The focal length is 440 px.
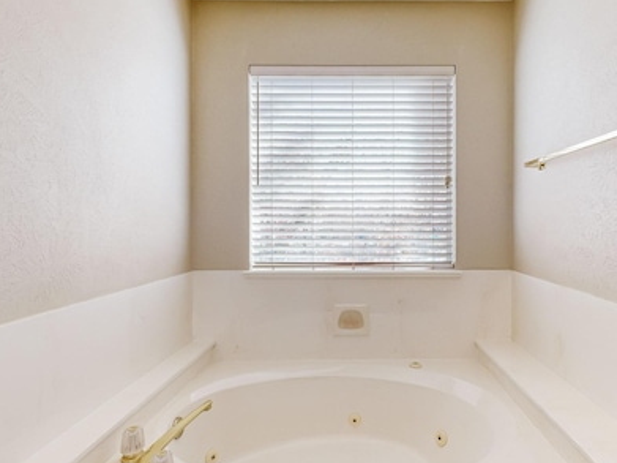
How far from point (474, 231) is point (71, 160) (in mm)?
1628

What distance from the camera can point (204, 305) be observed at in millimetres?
2123

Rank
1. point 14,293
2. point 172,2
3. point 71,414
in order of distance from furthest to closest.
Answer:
point 172,2 → point 71,414 → point 14,293

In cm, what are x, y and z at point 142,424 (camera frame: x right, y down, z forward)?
(-52, 61, 146)

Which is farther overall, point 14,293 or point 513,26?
point 513,26

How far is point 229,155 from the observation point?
6.90 feet

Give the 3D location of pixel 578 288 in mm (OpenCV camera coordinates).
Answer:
(880, 184, 1381)

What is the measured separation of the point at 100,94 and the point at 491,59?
1652mm

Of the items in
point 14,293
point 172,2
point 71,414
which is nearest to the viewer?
point 14,293

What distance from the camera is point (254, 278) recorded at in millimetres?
2097

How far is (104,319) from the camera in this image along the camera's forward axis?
4.53ft

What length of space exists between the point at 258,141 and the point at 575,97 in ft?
4.40

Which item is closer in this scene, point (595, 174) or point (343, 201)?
point (595, 174)

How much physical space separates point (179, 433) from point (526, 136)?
172 cm

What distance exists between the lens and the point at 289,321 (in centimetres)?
209

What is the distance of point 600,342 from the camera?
4.04ft

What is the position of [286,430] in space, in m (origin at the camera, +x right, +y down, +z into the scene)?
(-0.09, 0.86, 1.95)

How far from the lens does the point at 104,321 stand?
1382 millimetres

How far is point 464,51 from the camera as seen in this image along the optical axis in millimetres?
1994

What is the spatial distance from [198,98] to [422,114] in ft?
3.48

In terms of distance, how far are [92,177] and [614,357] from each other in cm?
156

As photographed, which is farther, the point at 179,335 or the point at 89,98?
the point at 179,335

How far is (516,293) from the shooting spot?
6.41 ft
